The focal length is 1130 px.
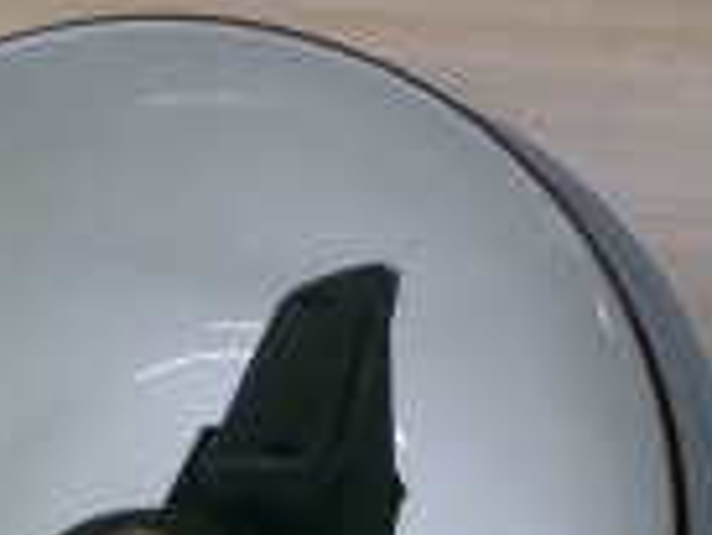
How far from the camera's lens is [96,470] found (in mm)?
172

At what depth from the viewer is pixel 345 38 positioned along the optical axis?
0.687 feet

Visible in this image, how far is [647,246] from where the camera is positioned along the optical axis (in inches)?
7.67

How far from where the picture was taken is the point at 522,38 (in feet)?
0.680

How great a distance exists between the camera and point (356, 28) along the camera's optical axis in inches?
8.27

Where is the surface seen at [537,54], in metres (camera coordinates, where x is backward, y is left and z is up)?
(-0.206, -0.034, 0.039)

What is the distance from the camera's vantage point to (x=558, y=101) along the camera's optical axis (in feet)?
0.667

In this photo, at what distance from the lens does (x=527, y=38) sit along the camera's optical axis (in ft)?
0.680

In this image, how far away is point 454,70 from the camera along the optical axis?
0.206m

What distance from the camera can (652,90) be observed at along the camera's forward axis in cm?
20.3

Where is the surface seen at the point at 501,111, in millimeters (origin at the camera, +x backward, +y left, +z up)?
(-203, -27, 28)
